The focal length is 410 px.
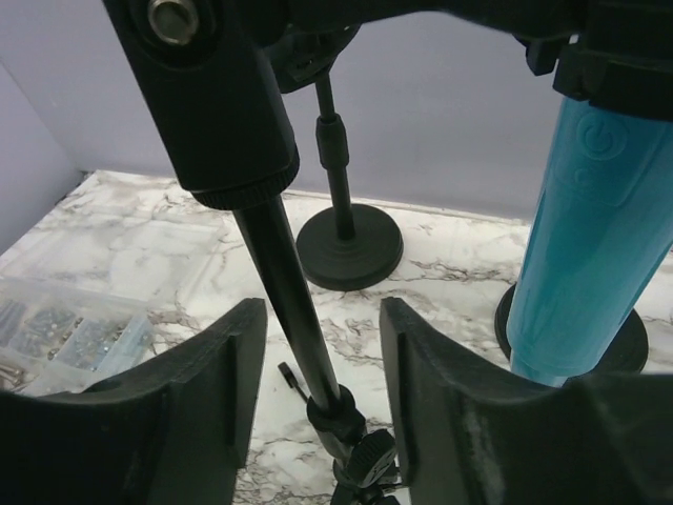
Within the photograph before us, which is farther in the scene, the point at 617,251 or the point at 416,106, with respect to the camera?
the point at 416,106

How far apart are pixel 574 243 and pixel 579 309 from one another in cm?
2.5

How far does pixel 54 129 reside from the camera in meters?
0.573

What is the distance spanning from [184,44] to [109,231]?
50.9 cm

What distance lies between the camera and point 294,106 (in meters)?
0.425

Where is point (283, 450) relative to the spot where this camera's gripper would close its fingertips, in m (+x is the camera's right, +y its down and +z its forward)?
(-0.035, 0.124, 0.151)

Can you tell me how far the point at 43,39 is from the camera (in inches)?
18.25

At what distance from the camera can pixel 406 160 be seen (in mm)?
426

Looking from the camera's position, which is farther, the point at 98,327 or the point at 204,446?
the point at 98,327

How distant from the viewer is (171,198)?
1.726 feet

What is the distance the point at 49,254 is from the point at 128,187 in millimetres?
129

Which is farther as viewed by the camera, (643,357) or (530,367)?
(643,357)

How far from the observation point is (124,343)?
0.358 metres

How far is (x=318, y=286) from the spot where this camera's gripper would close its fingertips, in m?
0.251

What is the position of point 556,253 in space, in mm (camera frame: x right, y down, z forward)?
(59, 0, 112)

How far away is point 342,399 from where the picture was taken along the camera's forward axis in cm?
15.2

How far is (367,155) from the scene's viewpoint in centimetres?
43.7

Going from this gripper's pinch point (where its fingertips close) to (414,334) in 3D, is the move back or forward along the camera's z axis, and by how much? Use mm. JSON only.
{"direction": "back", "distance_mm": 45}

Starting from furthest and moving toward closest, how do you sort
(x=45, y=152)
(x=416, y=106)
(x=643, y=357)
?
(x=45, y=152)
(x=416, y=106)
(x=643, y=357)

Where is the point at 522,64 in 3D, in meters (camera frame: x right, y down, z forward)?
(0.145, -0.151, 0.325)

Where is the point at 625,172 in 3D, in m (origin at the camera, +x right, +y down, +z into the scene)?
(0.062, -0.018, 0.088)

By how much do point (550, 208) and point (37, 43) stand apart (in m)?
0.589

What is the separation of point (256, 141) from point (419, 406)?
58 millimetres

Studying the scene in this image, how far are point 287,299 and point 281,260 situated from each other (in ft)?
0.042

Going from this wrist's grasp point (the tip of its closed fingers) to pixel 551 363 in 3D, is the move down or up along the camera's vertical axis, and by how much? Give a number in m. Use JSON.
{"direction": "down", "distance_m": 0.018}

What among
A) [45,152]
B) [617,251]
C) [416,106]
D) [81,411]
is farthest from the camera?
[45,152]

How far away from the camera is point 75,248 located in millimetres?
482
